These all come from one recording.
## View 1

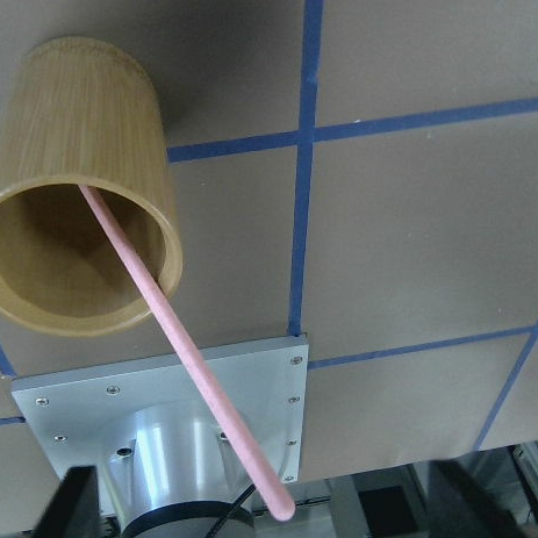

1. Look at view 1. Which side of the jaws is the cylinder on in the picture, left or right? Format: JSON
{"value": "left"}
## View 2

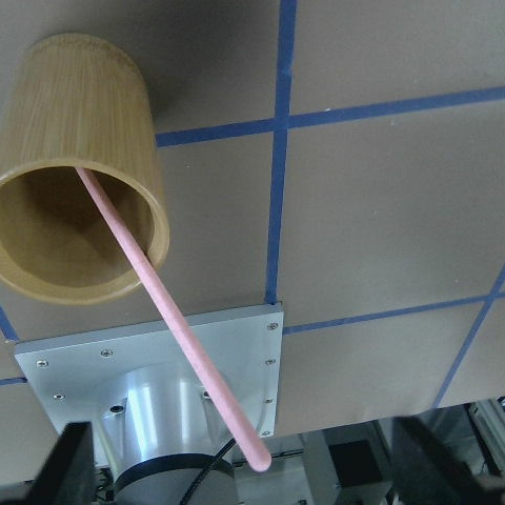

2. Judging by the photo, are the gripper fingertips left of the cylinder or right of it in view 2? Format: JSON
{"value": "right"}
